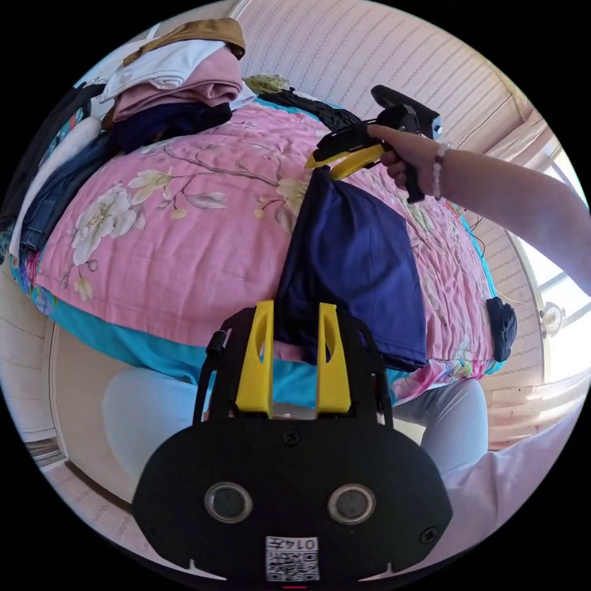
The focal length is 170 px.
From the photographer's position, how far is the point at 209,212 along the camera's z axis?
0.596 ft

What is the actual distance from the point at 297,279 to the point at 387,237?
0.203 m

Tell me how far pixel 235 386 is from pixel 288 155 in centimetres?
39.3

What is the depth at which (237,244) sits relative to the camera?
18.5cm

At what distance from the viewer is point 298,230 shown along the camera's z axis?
21.1 centimetres

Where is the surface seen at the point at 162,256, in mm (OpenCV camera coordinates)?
(-144, -48, 149)

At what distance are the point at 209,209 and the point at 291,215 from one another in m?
0.109

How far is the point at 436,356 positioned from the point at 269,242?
341mm

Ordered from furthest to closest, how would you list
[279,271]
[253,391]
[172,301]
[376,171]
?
[376,171]
[279,271]
[172,301]
[253,391]

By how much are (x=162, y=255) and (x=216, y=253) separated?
62mm

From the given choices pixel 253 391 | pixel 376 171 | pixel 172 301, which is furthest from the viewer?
pixel 376 171

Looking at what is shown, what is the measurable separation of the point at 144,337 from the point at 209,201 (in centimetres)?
18.1

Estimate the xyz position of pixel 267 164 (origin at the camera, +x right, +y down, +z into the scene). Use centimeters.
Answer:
(-5.0, -23.1, 23.8)

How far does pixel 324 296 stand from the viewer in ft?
0.635

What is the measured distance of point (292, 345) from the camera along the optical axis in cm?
18.5

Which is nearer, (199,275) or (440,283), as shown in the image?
(199,275)

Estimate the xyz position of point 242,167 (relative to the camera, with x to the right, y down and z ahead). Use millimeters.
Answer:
(-87, -213, 219)

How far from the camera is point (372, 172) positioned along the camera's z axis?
0.422 meters

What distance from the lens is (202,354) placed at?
0.165 metres

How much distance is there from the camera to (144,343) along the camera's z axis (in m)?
0.145

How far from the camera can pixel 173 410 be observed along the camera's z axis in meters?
0.137

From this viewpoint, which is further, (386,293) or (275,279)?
(386,293)

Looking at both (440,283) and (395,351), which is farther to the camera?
(440,283)
